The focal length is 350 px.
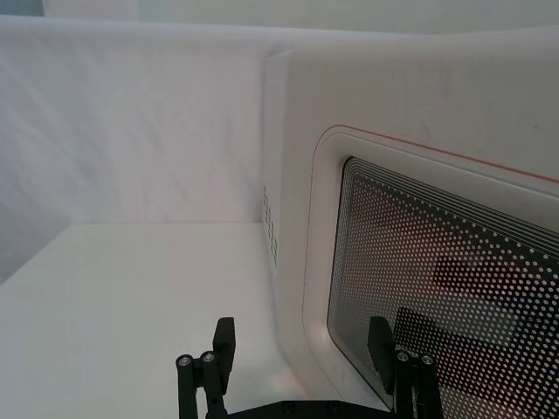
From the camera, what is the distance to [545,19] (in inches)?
24.27

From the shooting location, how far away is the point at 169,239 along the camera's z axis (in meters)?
0.510

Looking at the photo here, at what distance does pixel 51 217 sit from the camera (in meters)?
0.536

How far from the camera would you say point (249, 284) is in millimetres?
426

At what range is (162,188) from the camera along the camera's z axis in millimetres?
540

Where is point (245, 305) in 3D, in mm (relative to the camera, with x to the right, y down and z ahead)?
(-41, 108, 390)

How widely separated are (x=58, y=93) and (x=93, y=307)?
0.300 metres

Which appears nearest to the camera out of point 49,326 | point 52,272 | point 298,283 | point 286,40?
point 298,283

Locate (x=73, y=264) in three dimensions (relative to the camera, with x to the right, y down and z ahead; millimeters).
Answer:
(-264, 70, 434)

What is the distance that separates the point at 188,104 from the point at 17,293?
1.024ft

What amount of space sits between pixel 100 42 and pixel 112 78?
0.150ft

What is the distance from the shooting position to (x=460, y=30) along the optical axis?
0.593 meters

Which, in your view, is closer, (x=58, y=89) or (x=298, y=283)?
(x=298, y=283)

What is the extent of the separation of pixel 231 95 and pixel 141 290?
289mm

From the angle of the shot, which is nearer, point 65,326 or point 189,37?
point 65,326

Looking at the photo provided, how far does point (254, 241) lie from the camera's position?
0.522 metres

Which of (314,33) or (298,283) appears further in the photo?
(314,33)

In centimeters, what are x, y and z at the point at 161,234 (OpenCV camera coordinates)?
(-18.4, 3.8, 52.3)

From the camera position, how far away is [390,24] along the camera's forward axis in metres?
0.573

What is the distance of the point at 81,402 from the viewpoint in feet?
0.889

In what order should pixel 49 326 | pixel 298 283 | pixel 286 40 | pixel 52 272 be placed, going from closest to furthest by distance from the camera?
pixel 298 283 < pixel 49 326 < pixel 52 272 < pixel 286 40

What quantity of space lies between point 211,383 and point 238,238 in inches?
14.93

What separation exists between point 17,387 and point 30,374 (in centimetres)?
1.3
